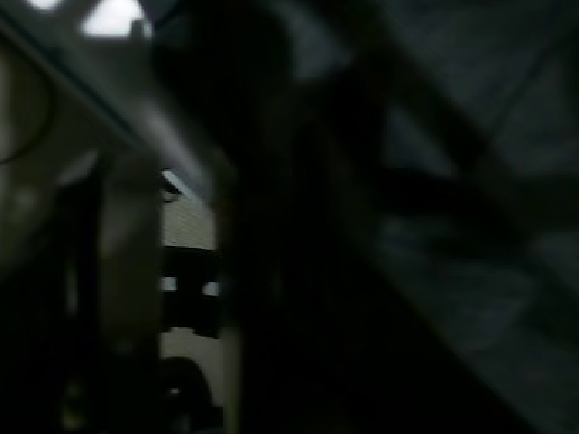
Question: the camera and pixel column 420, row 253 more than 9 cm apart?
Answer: Yes

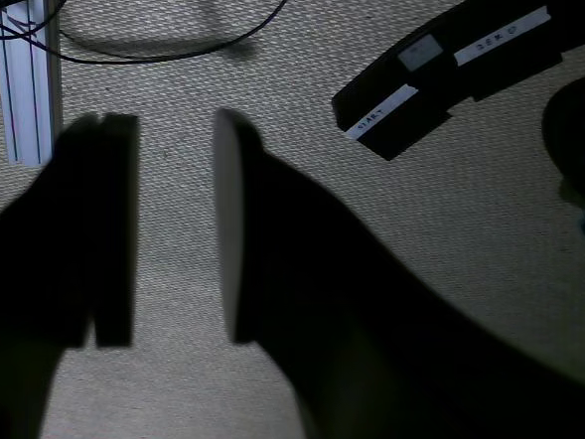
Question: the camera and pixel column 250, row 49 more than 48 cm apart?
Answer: Yes

